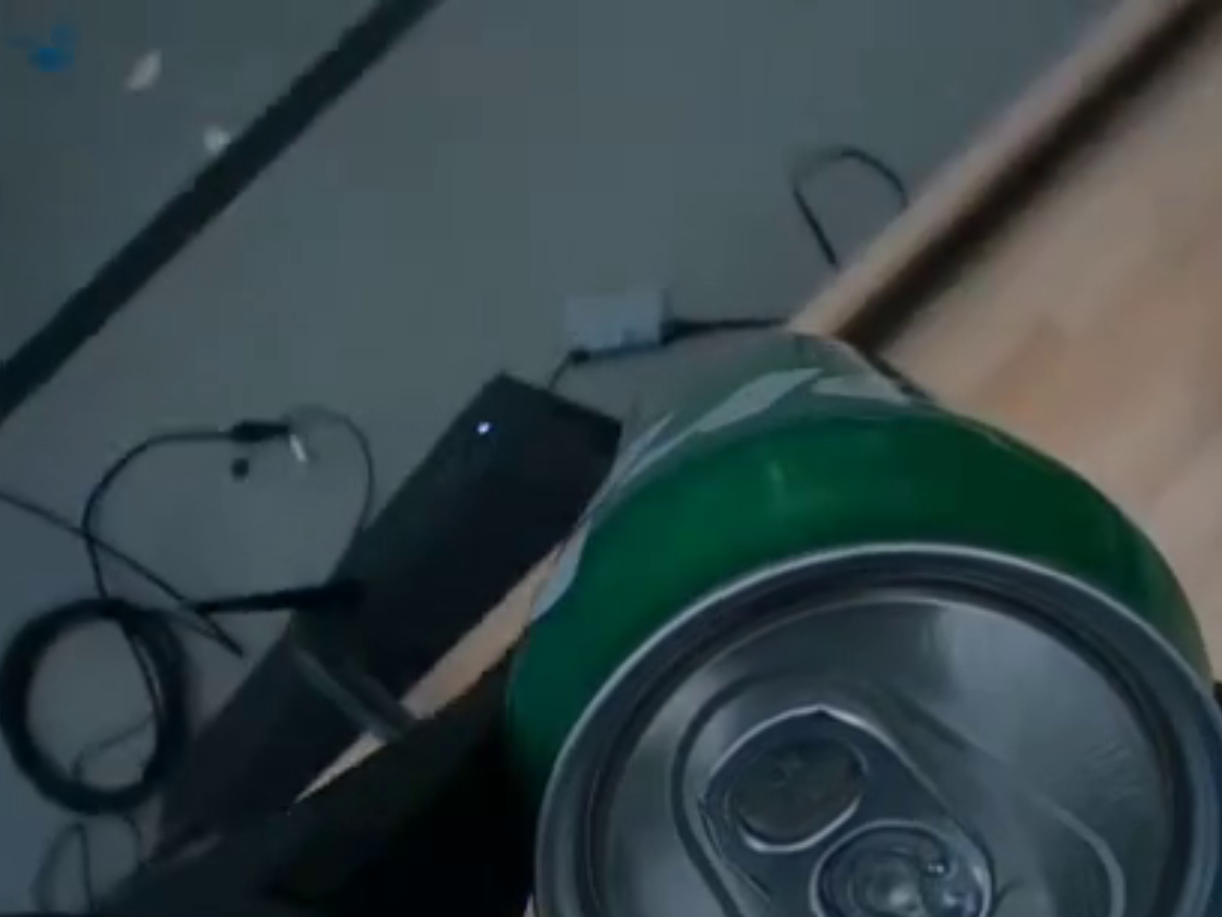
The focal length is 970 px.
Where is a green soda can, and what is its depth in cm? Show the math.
Location: (858, 720)
Edges: (510, 707), (1217, 707)
Span in the image = 1217 - 510 = 707 px
Real span ≈ 6.0 cm
Depth = focal length · real span / span in the image = 970 · 6.0 / 707 = 8.2 cm
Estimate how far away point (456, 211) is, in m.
1.41
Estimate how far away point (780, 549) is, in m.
0.07
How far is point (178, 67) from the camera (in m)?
1.50
